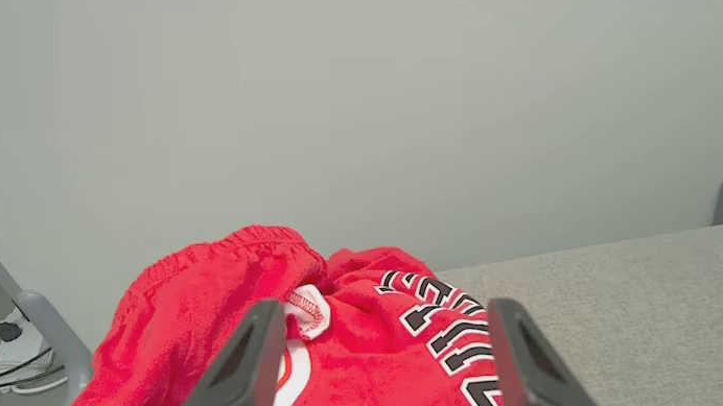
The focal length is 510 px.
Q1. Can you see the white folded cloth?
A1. nope

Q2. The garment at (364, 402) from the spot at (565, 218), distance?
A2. A straight line from the garment at (364, 402) to the spot at (565, 218) would be 49.6 centimeters long.

